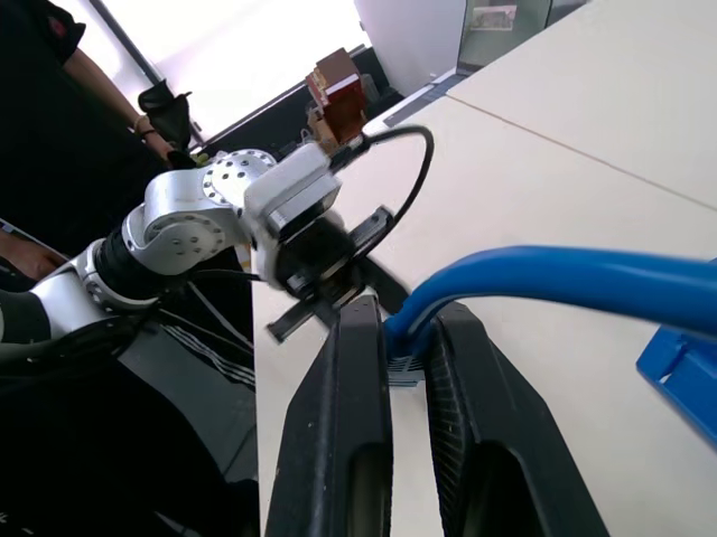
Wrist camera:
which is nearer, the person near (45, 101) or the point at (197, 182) The point at (197, 182) is nearer.
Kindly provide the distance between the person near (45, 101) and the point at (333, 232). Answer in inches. Close to 36.5 inches.
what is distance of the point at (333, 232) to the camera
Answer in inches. Looks like 10.3 inches.
